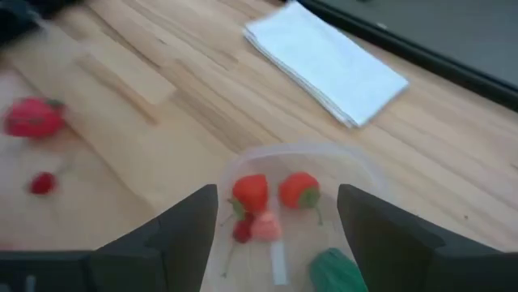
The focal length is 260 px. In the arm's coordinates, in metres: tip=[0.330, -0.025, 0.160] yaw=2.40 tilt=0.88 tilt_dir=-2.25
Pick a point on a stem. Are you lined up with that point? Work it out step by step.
Stem: at (232, 248)
Where the gripper would land if lowered straight down: (282, 251)
Gap right in the image ≈ -0.049 m
Gap up in the image ≈ 0.004 m
Image right, in the arm's axes = (cos(yaw), sin(yaw)) = (cos(2.40), sin(2.40)) = (-0.737, 0.675)
Image up, in the arm's axes = (-sin(yaw), cos(yaw)) = (-0.675, -0.737)
Move = gap right × image right + gap up × image up = -0.049 × (-0.737, 0.675) + 0.004 × (-0.675, -0.737) = (0.033, -0.036) m
Goal = tip + move = (0.330, -0.025) + (0.033, -0.036) = (0.363, -0.061) m
Length of the move = √(0.033² + (-0.036)²) = 0.049 m
Lined up (within 0.02 m)? 0.049 ≥ 0.02, so no
